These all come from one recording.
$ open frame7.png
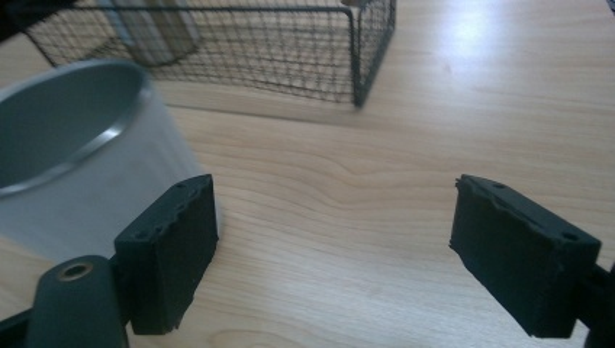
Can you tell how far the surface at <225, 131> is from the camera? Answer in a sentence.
The estimated depth of the surface at <225, 131> from the camera is 26.6 cm.

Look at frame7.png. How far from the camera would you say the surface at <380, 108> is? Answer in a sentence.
Relative to the camera, the surface at <380, 108> sits at a depth of 25.4 cm.

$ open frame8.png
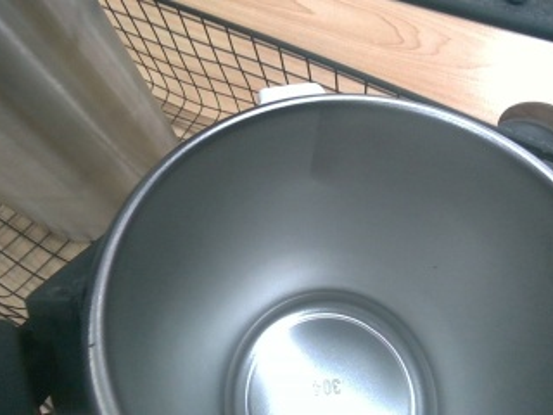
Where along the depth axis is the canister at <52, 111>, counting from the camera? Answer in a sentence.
Measured from the camera, the canister at <52, 111> is 14.1 cm away.

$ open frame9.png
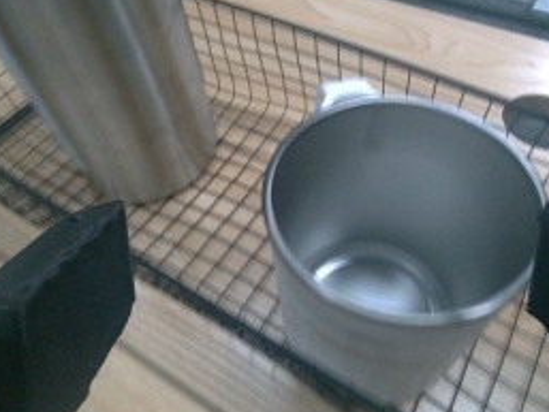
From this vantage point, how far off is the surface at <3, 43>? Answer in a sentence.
The distance between the lens and the surface at <3, 43> is 18.7 cm.

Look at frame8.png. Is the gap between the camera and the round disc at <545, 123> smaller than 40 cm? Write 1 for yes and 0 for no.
1

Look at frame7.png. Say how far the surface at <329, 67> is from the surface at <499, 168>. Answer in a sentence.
distance from the surface at <329, 67> to the surface at <499, 168> is roughly 17.5 cm

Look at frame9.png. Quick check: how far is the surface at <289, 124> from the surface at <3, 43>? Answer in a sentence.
The surface at <3, 43> lies at a distance from the surface at <289, 124> of about 16.6 cm.

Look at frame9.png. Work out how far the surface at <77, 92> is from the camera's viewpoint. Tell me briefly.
The surface at <77, 92> sits 20.9 cm from the camera.

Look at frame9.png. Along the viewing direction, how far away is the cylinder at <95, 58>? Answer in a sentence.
The camera sees the cylinder at <95, 58> at a depth of 19.9 cm.

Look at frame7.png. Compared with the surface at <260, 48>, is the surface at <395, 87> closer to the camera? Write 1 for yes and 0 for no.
1

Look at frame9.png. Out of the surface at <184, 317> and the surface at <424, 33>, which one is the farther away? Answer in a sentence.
Looking at the surface at <184, 317> and the surface at <424, 33>, the one further back is the surface at <424, 33>.

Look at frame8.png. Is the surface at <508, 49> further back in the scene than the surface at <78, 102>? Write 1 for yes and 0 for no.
1

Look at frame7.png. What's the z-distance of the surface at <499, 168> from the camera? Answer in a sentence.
The camera is separated from the surface at <499, 168> by 19.9 cm.

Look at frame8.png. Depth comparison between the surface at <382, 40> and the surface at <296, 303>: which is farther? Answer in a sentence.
Between the surface at <382, 40> and the surface at <296, 303>, the one lying at greater depth is the surface at <382, 40>.

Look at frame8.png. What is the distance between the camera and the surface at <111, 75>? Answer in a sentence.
The distance between the lens and the surface at <111, 75> is 15.3 cm.

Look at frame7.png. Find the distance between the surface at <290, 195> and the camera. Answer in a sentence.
From the lens, the surface at <290, 195> is about 21.0 cm away.

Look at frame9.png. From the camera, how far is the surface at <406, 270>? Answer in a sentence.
The distance between the lens and the surface at <406, 270> is 22.8 cm.

